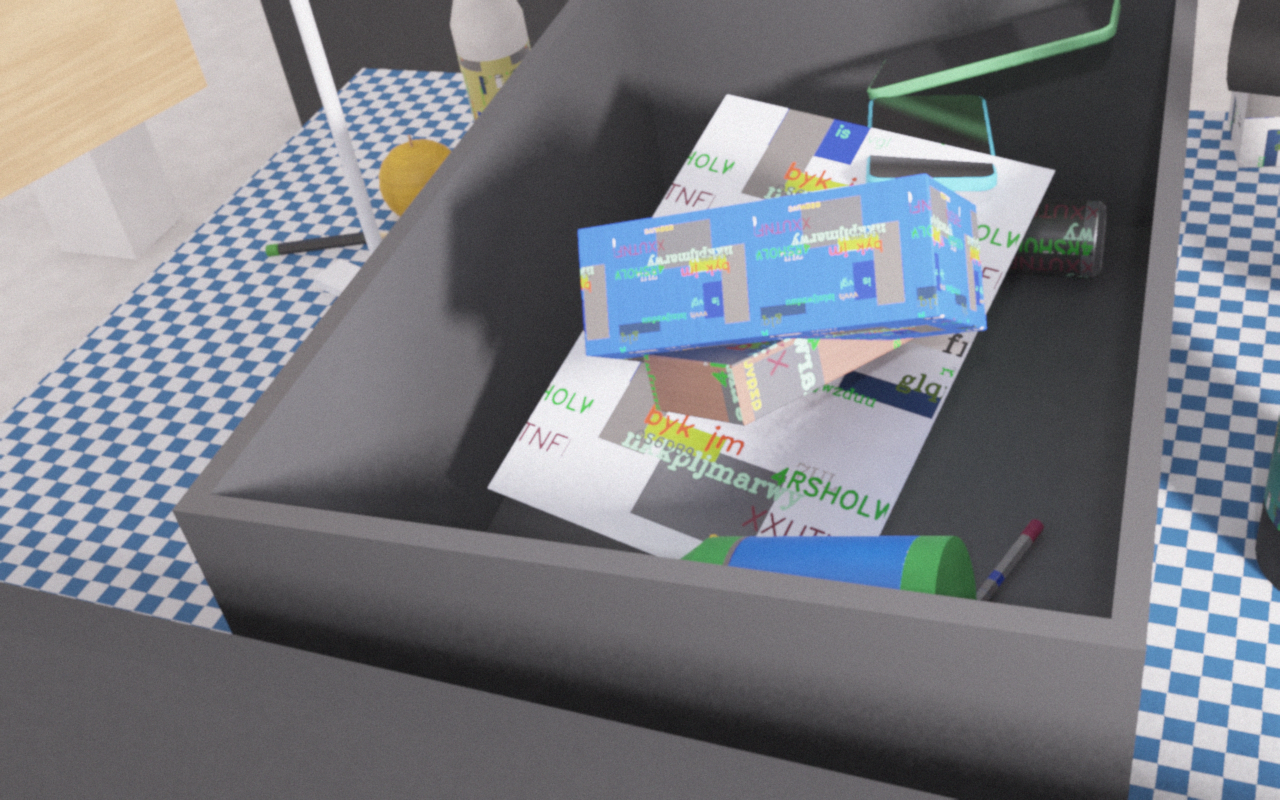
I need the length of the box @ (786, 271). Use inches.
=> 7
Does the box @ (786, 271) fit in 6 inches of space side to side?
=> yes
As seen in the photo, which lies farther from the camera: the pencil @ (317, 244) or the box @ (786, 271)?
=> pencil
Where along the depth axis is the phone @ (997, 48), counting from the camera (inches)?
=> 36
